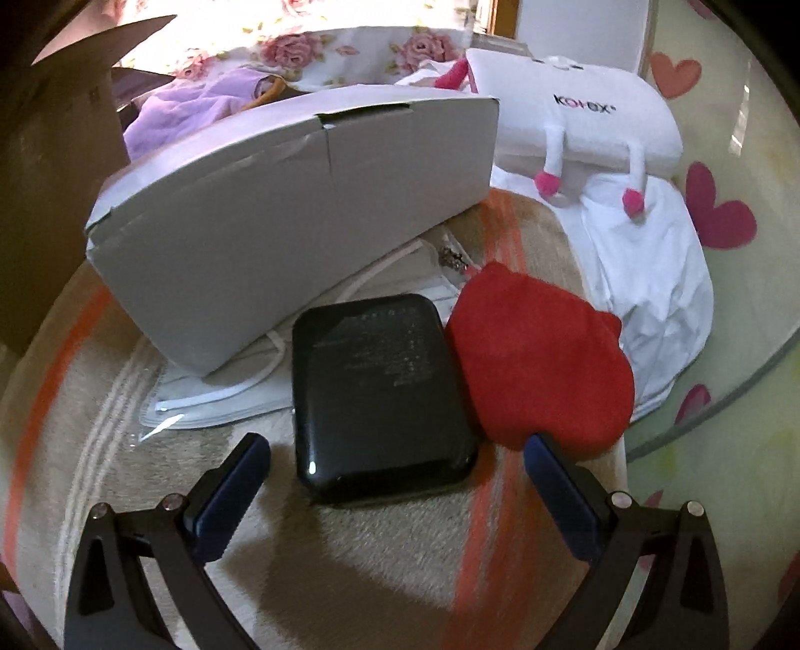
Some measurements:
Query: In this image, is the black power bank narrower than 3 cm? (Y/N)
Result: N
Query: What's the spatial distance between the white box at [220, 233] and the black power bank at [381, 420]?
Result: Approximately 8.9 cm.
